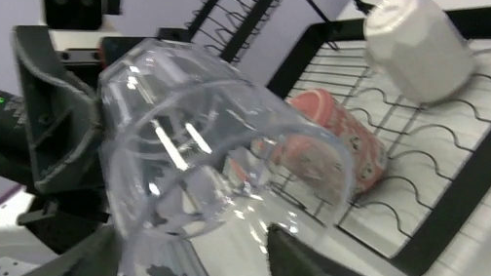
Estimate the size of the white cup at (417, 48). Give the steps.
True size ≈ 13.2 cm
Edge pixels: (375, 6), (458, 89)
Size in pixels = √((458 - 375)² + (89 - 6)²) = 117 px
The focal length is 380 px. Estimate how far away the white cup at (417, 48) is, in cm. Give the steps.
Distance from the camera = focal length · true size / size in pixels = 380 · 13.2 / 117 = 42.9 cm
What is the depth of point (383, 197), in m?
0.454
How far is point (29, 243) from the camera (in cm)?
37.8
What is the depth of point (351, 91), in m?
0.579
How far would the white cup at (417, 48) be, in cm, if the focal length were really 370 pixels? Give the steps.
Distance from the camera = focal length · true size / size in pixels = 370 · 13.2 / 117 = 41.7 cm
